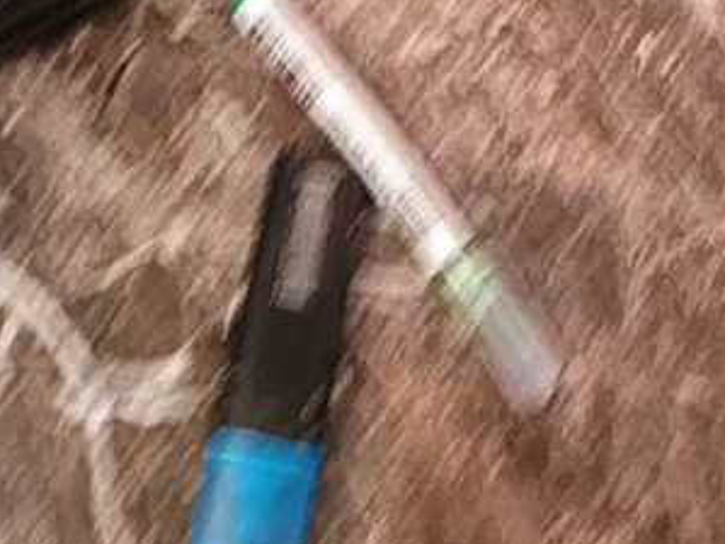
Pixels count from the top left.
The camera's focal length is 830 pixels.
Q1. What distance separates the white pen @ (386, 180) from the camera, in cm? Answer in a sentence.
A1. In this image, the depth of the white pen @ (386, 180) is roughly 21.2 cm.

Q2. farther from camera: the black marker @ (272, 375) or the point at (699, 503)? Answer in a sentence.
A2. Of the pair the black marker @ (272, 375) and the point at (699, 503), the one farther out is the point at (699, 503).

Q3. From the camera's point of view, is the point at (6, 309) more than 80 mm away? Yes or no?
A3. Yes.

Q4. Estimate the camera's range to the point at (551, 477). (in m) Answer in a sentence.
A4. Looking through the camera, the point at (551, 477) is about 0.213 m away.

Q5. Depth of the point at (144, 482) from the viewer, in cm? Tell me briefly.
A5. The point at (144, 482) sits 19.4 cm from the camera.

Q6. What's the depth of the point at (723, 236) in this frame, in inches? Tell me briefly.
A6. The point at (723, 236) is at a depth of 9.3 in.

